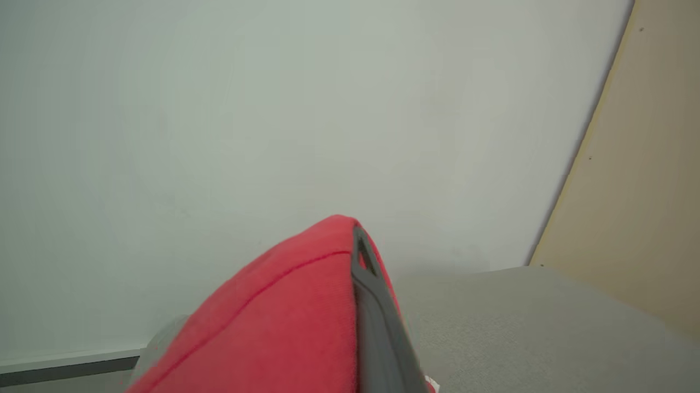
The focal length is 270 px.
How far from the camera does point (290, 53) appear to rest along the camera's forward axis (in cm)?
51.8

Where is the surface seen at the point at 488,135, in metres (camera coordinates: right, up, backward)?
(0.405, 0.241, -0.774)

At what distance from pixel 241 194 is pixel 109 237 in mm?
262

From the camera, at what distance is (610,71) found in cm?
84.5

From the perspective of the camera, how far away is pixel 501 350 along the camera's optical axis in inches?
15.19

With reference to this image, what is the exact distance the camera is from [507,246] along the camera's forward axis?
1.05 m

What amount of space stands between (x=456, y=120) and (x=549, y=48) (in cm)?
35.8

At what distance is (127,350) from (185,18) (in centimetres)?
71.3

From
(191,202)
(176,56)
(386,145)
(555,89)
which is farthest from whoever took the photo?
(555,89)

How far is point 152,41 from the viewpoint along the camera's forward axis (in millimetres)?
431

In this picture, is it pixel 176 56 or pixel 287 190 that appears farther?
pixel 287 190

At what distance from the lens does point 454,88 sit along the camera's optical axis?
2.216 feet

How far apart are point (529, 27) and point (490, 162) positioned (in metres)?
0.36

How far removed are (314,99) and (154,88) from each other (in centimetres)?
28.9

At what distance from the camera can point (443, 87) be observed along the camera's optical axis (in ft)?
2.18

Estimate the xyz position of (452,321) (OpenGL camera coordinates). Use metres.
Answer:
(0.170, -0.173, -0.438)

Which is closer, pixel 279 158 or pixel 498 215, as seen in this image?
pixel 279 158

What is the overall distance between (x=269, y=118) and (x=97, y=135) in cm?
29.8

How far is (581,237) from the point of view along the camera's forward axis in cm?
84.1

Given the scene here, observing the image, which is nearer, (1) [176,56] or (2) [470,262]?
(1) [176,56]

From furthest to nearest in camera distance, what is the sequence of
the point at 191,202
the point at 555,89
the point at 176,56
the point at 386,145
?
the point at 555,89 > the point at 386,145 > the point at 191,202 > the point at 176,56

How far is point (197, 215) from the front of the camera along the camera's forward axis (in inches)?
22.07

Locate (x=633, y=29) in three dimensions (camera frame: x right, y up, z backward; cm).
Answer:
(84.4, 56.1, -72.7)
